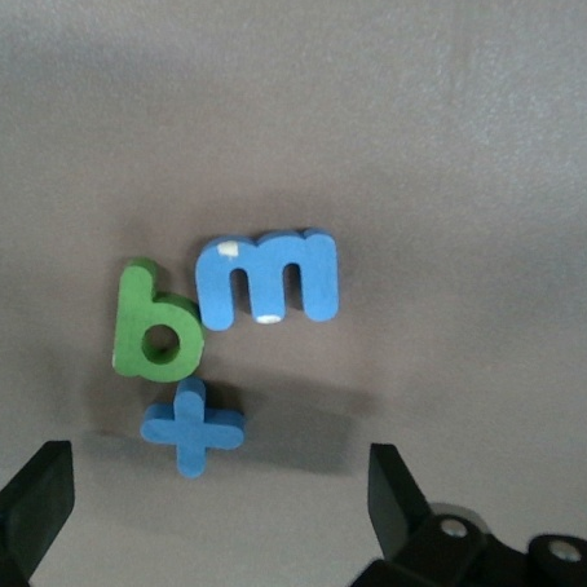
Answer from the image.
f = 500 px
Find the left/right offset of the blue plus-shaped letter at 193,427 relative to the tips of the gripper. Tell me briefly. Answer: Approximately 0.007 meters left.
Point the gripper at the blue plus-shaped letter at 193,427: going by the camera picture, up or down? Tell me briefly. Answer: Looks like up.
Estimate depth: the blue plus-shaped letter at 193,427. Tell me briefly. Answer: 0.144 meters or so.
